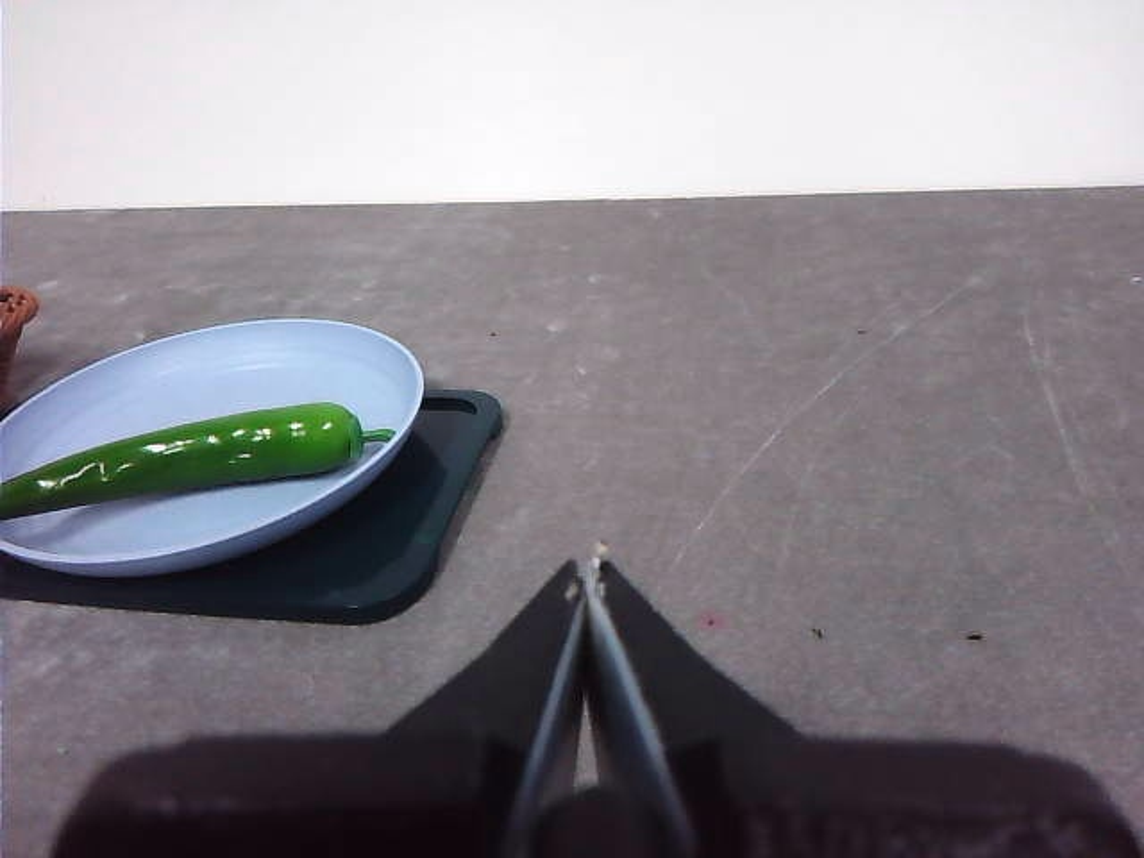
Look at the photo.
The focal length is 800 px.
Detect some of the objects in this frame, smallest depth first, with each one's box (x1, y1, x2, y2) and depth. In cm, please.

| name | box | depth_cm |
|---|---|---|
| black tray | [0, 390, 502, 624] | 32.6 |
| green chili pepper | [0, 402, 393, 520] | 35.7 |
| brown wicker basket | [0, 286, 39, 408] | 43.4 |
| light blue plate | [0, 320, 424, 577] | 45.4 |

